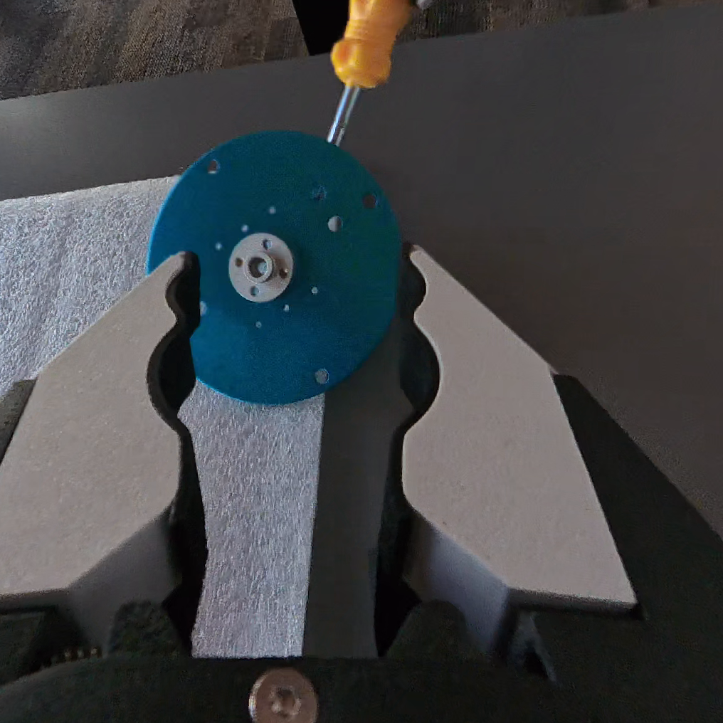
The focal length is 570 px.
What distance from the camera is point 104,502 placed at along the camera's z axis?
0.071 metres

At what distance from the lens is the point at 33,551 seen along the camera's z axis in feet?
0.215

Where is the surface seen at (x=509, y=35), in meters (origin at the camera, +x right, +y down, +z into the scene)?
(0.053, -0.121, 0.207)

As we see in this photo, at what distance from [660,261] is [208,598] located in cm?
15.2

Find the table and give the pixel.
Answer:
[654, 214]

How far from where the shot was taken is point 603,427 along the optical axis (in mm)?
89

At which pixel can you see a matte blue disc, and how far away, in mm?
[284,288], 156 mm

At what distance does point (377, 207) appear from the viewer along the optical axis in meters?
0.156

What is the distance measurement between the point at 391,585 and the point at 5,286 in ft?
0.586

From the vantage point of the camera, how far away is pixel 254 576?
153mm

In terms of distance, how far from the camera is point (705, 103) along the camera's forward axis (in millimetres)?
181

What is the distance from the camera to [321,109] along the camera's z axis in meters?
0.211

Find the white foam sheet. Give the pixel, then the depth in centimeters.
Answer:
(3,251), 21.5 centimeters

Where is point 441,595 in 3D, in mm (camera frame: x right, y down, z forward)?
(9, 28, 74)

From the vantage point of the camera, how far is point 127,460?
77mm
